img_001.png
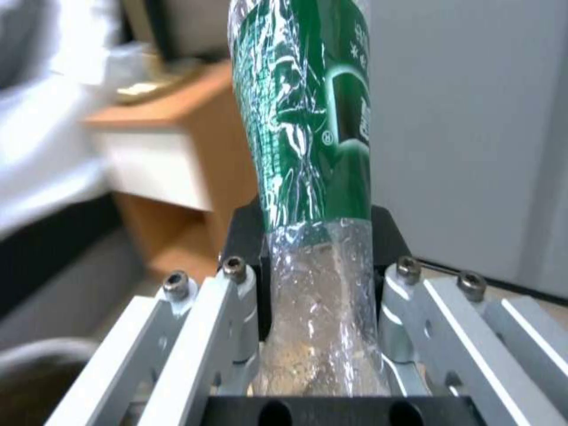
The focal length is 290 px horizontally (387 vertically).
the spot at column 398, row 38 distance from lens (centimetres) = 57
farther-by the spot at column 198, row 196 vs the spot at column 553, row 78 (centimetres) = 21
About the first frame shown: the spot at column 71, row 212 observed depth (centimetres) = 74
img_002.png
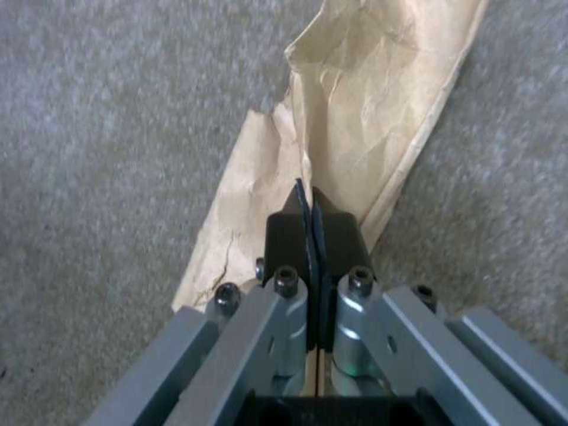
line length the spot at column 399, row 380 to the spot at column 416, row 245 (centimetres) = 8
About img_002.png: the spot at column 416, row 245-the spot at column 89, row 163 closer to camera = spot at column 416, row 245
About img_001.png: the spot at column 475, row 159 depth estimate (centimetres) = 58
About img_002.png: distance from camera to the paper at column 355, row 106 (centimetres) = 15
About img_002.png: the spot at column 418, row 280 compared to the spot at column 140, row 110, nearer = spot at column 418, row 280
